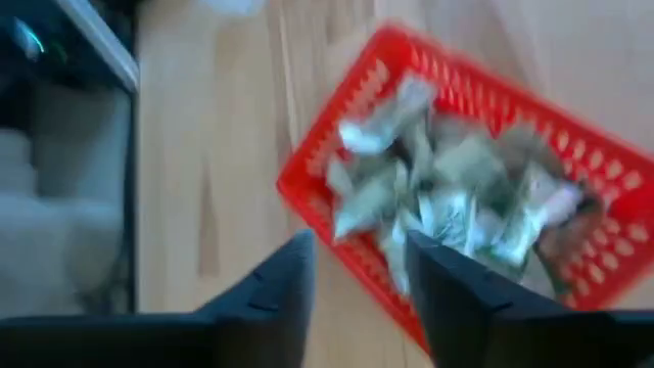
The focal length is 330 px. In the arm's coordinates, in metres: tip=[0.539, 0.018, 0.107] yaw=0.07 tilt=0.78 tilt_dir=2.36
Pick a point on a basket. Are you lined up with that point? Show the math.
Basket: pixel (616, 183)
Where the gripper would land if lowered vertically: (446, 246)
Gap right in the image ≈ 0.076 m
Gap up in the image ≈ 0.022 m
Image right, in the arm's axes = (cos(yaw), sin(yaw)) = (cos(0.07), sin(0.07)) = (0.998, 0.070)
Image up, in the arm's axes = (-sin(yaw), cos(yaw)) = (-0.070, 0.998)
Move = gap right × image right + gap up × image up = 0.076 × (0.998, 0.070) + 0.022 × (-0.070, 0.998) = (0.074, 0.027) m
Goal = tip + move = (0.539, 0.018) + (0.074, 0.027) = (0.613, 0.045) m
Distance to move = √(0.074² + 0.027²) = 0.079 m
Lined up (within 0.02 m)? 0.079 ≥ 0.02, so no
